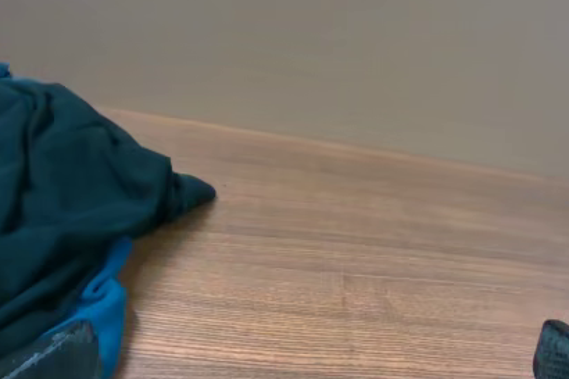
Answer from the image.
How far would my fingertips travel in a straight line to get to the black garment at pixel (17, 182), in centimetres?
=> 27.4 centimeters
